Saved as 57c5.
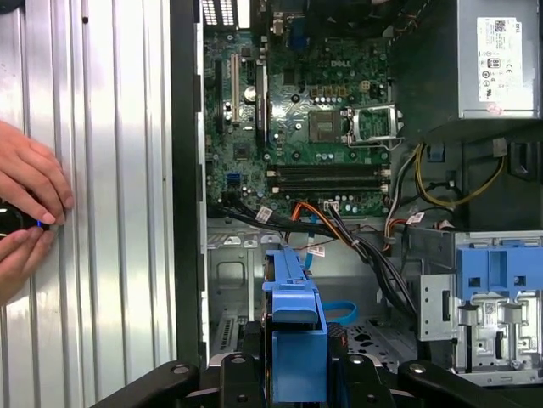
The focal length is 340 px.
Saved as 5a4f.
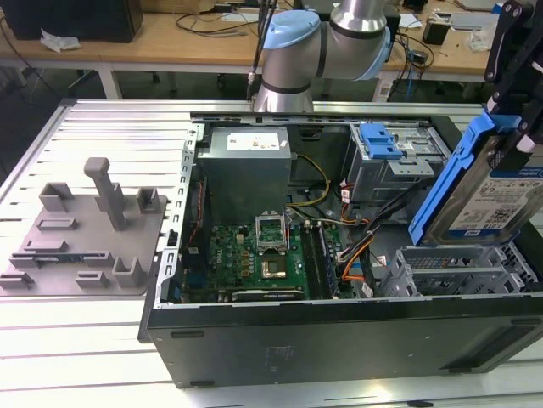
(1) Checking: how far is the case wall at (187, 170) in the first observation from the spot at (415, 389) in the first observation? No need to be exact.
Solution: It comes to 23 centimetres.
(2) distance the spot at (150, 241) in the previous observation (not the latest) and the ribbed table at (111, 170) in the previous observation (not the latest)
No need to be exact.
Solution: ~11 centimetres
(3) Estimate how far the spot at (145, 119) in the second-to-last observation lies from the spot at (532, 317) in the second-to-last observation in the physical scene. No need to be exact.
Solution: They're about 49 centimetres apart.
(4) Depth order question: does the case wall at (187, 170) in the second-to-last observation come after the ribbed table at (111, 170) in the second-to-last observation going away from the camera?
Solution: no
